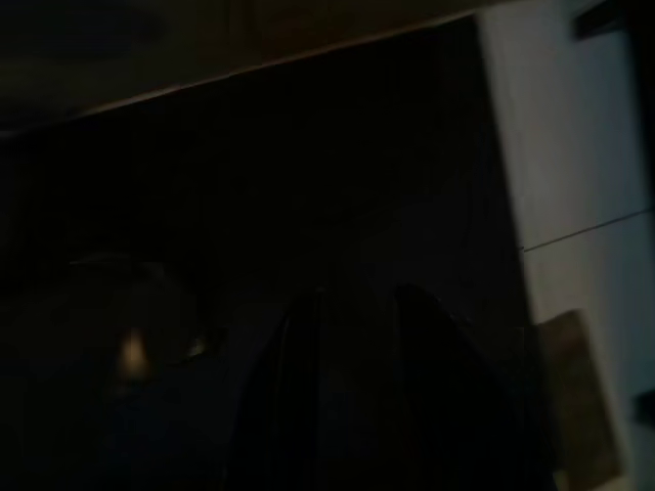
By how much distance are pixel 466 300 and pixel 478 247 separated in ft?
0.294

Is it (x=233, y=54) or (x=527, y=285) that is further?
(x=527, y=285)

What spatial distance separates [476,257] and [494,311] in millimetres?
95

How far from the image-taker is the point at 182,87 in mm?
600

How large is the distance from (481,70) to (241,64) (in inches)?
15.25

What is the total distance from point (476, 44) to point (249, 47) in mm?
368

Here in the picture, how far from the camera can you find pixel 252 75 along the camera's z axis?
0.618m

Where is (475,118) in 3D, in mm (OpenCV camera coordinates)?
(240, -196, 688)

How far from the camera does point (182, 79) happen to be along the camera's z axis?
0.597 m

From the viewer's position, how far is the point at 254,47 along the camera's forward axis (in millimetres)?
593

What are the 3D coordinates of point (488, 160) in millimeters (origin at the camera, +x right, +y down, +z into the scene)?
(262, -127, 687)

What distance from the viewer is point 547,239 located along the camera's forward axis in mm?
730

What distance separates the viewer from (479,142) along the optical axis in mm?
688

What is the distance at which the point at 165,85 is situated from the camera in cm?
59.6

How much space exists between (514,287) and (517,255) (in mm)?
55

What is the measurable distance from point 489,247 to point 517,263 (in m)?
0.058

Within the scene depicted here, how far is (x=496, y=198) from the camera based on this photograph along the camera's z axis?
0.694 m

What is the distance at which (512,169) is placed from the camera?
0.709 metres

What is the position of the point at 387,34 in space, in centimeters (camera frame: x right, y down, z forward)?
(9.0, -32.0, 65.6)
